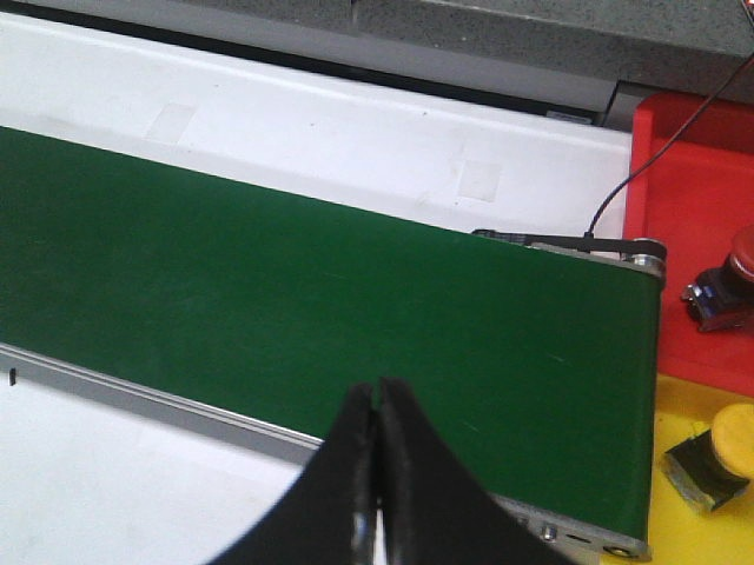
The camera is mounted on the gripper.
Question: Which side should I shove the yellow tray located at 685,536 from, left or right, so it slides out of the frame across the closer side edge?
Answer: left

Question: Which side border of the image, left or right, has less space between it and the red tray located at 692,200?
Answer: right

